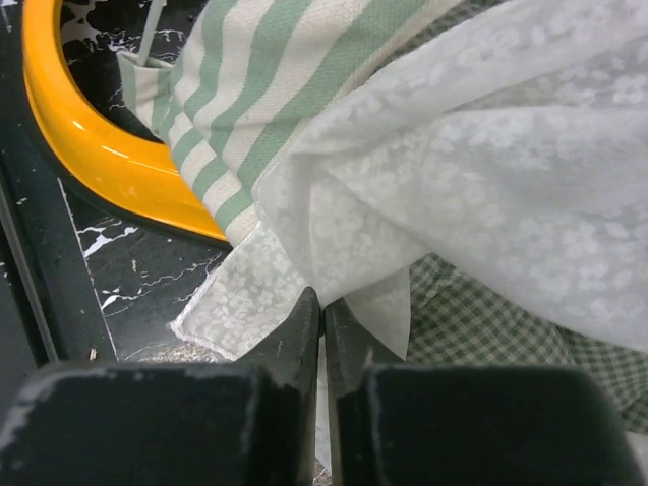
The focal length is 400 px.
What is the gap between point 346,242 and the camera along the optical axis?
11.6cm

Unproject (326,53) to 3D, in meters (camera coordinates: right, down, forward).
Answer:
(0.001, -0.047, 0.099)

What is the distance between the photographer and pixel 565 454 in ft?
0.098

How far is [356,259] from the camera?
11.7cm

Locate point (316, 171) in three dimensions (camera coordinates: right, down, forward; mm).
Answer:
(-2, -20, 111)

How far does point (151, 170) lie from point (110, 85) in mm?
83

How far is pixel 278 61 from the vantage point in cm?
10.6

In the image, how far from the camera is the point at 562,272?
0.288 ft

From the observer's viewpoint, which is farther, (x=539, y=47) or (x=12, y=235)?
(x=12, y=235)

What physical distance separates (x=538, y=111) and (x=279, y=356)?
7.4cm

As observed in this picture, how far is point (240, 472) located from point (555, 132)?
8.3cm

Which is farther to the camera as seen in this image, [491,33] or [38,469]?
[491,33]

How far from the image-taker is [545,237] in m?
0.088

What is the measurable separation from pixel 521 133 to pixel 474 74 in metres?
0.016

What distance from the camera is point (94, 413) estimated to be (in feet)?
0.105

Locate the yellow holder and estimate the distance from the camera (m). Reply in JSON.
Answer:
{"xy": [90, 141], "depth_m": 0.211}

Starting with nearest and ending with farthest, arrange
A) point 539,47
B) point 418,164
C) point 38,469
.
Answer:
point 38,469
point 539,47
point 418,164

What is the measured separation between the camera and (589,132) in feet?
0.252
